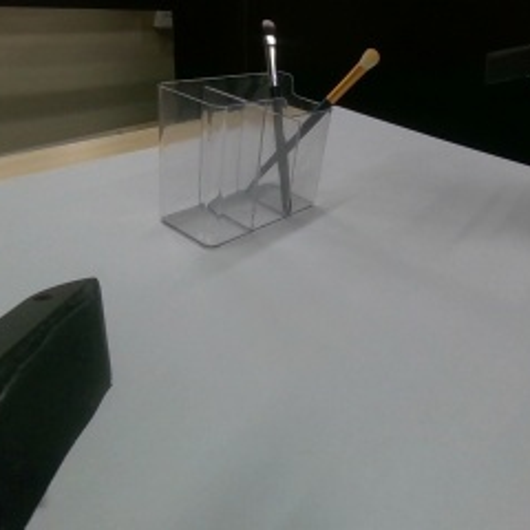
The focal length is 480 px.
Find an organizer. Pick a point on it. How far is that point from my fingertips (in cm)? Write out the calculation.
Where the fingertips would meet: at (326, 297), depth: about 11.4 cm
Organizer: at (244, 138), depth: about 31.5 cm
Forward = object depth - fingertip depth = 31.5 - 11.4 = 20.1 cm
Right of the fingertips: about -3.7 cm
Down from the fingertips: about -9.1 cm
Total distance = sqrt(forward^2 + right^2 + down^2) = sqrt(20.1^2 + (-3.7)^2 + (-9.1)^2) = 22.4 cm
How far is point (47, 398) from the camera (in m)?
0.069
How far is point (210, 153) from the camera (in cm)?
30.9
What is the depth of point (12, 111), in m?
1.437
